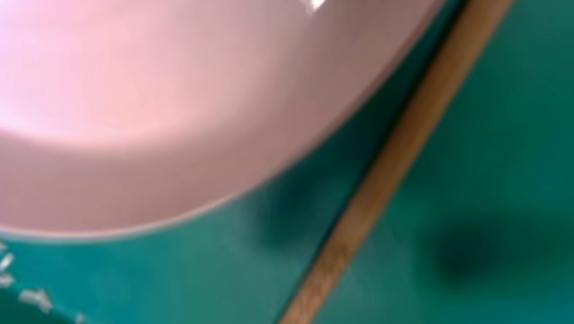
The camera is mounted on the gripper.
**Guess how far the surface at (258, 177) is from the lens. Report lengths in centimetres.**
About 8.9 cm from the camera.

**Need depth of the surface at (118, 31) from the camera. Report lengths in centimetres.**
About 9.8 cm from the camera.

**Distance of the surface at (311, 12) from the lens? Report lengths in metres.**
Looks like 0.089 m.

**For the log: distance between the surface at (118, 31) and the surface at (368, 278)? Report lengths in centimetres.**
8.0 cm

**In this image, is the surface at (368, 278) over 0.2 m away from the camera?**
nope

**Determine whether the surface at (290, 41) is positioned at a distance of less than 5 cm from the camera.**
nope

